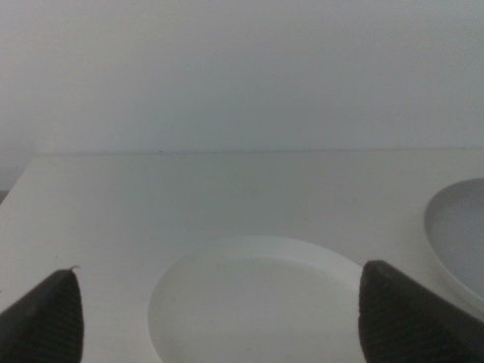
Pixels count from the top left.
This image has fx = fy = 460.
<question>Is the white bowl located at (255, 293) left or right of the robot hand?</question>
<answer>right</answer>
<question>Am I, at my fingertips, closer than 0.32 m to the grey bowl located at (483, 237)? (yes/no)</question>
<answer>no</answer>
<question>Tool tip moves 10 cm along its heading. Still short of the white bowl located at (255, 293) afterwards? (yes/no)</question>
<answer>yes</answer>
